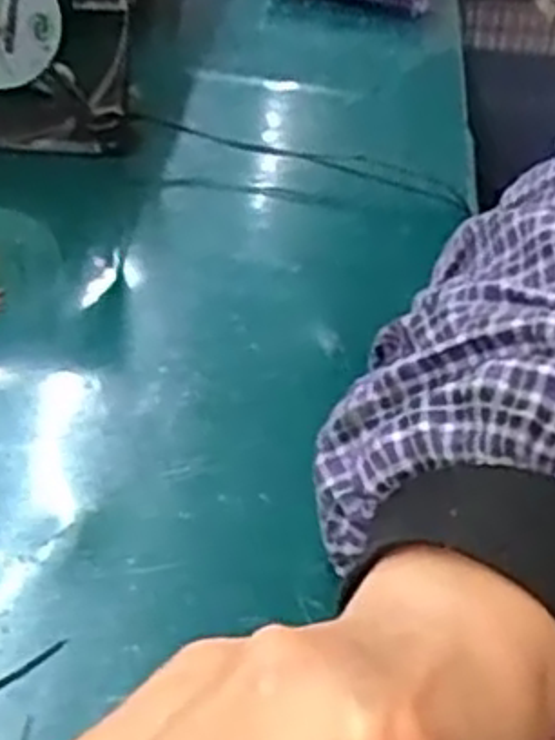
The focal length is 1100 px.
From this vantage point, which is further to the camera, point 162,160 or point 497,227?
point 162,160

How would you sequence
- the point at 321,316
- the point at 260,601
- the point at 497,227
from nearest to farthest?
the point at 260,601
the point at 497,227
the point at 321,316

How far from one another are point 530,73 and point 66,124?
57.7cm

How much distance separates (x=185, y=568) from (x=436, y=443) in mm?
84

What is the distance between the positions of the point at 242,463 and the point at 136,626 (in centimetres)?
7.8

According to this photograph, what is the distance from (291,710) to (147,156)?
37.3 cm

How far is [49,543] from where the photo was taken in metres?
0.32

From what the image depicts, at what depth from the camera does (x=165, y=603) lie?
1.004ft

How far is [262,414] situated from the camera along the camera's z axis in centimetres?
37.8

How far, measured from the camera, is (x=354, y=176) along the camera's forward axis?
1.716ft

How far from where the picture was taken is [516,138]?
38.55 inches

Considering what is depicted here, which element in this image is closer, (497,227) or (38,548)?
(38,548)

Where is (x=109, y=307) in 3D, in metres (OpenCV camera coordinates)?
(-0.065, -0.024, 0.428)

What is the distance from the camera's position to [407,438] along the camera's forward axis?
0.29 meters

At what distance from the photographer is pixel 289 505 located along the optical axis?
13.52 inches

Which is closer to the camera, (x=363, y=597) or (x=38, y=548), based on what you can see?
(x=363, y=597)

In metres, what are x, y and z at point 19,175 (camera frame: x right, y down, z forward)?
(-0.121, -0.090, 0.516)

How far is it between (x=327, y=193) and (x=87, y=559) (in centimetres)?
25.5

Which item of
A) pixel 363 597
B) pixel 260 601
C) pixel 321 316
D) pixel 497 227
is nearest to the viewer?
pixel 363 597

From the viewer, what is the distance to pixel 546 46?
3.289 ft

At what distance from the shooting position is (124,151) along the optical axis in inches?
20.60

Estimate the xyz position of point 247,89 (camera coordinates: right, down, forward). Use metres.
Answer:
(-0.017, -0.145, 0.598)
